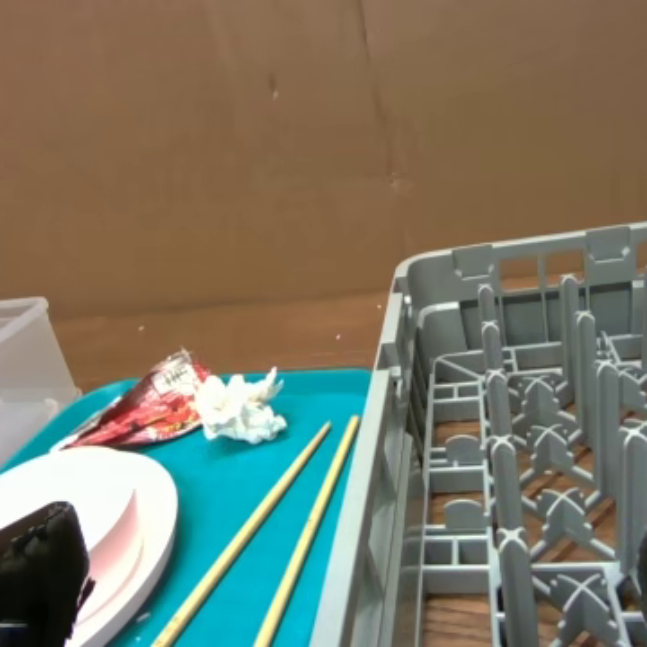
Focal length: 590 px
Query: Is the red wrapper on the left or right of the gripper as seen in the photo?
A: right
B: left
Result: B
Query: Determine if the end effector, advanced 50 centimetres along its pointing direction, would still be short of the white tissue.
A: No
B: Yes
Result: A
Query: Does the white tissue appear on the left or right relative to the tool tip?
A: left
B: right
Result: A
